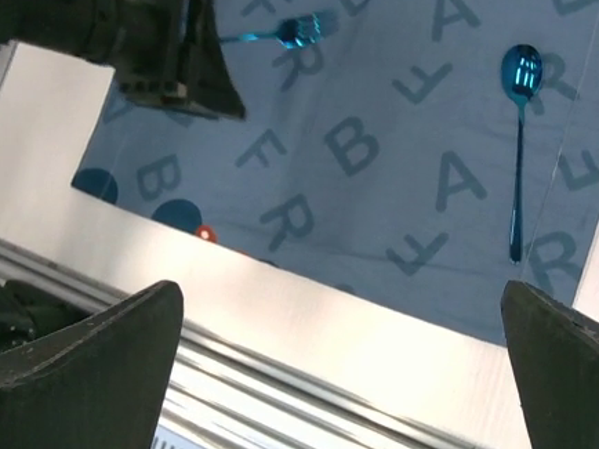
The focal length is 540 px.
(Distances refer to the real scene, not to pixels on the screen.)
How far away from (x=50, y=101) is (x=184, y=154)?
219 mm

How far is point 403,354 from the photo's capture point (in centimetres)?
52.8

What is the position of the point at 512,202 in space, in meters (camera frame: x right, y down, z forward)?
(0.205, -0.021, 0.504)

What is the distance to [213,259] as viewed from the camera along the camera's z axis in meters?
0.614

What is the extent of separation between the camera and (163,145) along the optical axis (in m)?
0.653

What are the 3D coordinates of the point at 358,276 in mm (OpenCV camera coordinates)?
(60, 53, 551)

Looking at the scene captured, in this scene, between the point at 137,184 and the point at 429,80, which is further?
the point at 137,184

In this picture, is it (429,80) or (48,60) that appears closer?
(429,80)

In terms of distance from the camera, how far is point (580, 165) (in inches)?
19.09

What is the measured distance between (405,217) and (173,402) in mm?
324

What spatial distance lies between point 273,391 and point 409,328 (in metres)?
0.158

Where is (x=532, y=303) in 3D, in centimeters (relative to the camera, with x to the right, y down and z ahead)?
(5.5, 1.9, 12.4)

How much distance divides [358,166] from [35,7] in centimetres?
31.7

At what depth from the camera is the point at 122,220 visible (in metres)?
0.663

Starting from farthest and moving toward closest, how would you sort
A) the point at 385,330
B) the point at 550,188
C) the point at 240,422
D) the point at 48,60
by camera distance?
1. the point at 48,60
2. the point at 240,422
3. the point at 385,330
4. the point at 550,188

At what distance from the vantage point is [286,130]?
596mm

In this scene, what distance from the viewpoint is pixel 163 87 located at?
43.9 cm

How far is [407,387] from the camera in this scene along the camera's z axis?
0.523 m

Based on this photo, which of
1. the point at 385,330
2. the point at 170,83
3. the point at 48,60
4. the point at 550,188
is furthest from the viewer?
the point at 48,60

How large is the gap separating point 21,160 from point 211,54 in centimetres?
39.0

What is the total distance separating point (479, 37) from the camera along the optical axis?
1.744 feet

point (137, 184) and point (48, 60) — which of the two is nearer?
point (137, 184)
